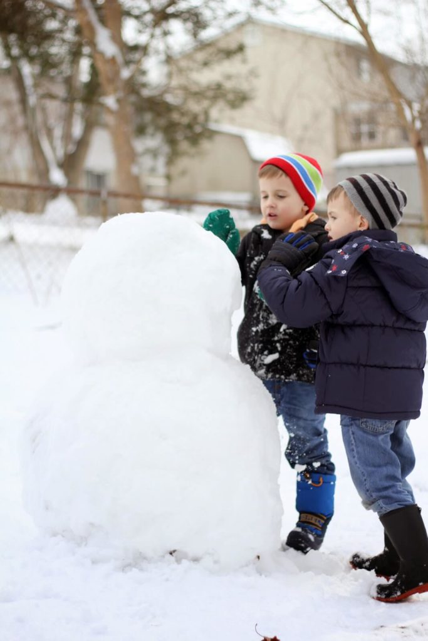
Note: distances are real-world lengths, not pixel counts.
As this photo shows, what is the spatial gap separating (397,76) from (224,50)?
4.87 meters

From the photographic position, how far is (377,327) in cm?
211

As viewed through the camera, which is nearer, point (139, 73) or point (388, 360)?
point (388, 360)

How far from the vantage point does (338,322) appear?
85.1 inches

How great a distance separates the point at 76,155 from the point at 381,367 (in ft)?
58.4

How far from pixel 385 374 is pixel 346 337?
0.18 meters

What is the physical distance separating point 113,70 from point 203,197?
18.2 metres

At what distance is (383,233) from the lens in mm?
2199

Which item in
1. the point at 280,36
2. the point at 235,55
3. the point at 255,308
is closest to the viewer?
the point at 255,308

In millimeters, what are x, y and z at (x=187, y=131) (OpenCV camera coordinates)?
(-546, -3931, 12852)

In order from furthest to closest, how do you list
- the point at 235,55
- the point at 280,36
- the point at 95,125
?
the point at 280,36 → the point at 95,125 → the point at 235,55

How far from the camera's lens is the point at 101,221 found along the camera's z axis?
8.01 m

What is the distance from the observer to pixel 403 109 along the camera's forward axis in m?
9.83

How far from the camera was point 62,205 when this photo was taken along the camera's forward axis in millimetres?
10664

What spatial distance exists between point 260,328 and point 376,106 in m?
12.9

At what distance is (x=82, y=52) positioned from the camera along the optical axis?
37.7 ft

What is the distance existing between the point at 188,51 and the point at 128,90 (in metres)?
2.72

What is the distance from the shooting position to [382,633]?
1823 millimetres

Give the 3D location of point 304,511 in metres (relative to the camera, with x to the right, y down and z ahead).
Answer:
(0.36, 0.77, 2.49)

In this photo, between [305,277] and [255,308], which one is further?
[255,308]

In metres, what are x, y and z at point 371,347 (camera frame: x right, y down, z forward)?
(0.54, 0.09, 2.11)

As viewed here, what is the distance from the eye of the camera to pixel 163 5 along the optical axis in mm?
10000

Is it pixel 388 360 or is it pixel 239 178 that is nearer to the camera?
pixel 388 360
